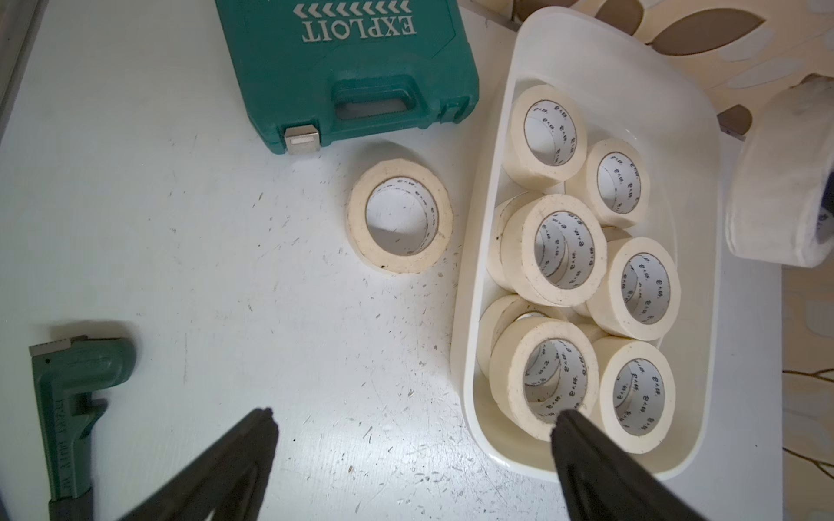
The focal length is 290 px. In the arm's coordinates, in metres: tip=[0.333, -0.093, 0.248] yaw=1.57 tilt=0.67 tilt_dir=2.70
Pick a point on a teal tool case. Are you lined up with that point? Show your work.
Teal tool case: at (354, 69)
Where the gripper would land if lowered straight down: (348, 337)
Offset right in the image ≈ -0.004 m
Offset up in the image ≈ 0.247 m
Image right, in the arm's axes = (cos(yaw), sin(yaw)) = (cos(1.57), sin(1.57)) = (0.001, 1.000)
Image up, in the arm's axes = (-sin(yaw), cos(yaw)) = (-1.000, 0.001)
Move = offset right × image right + offset up × image up = -0.004 × (0.001, 1.000) + 0.247 × (-1.000, 0.001) = (-0.247, -0.004) m
Target = tip + move = (0.333, -0.093) + (-0.247, -0.004) = (0.086, -0.097) m
Distance to move = √((-0.247)² + (-0.004)²) = 0.247 m
Lined up (within 0.02 m)? 0.247 ≥ 0.02, so no
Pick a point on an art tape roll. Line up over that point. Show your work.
Art tape roll: at (543, 366)
Where the gripper would land if lowered straight down: (348, 337)
Offset right in the image ≈ 0.234 m
Offset up in the image ≈ -0.041 m
Image right, in the arm's axes = (cos(yaw), sin(yaw)) = (cos(1.57), sin(1.57)) = (0.001, 1.000)
Image up, in the arm's axes = (-sin(yaw), cos(yaw)) = (-1.000, 0.001)
Move = offset right × image right + offset up × image up = 0.234 × (0.001, 1.000) + (-0.041) × (-1.000, 0.001) = (0.041, 0.234) m
Target = tip + move = (0.333, -0.093) + (0.041, 0.234) = (0.374, 0.141) m
Distance to move = √(0.041² + 0.234²) = 0.238 m
Lined up already (within 0.02 m)? 0.238 ≥ 0.02, so no
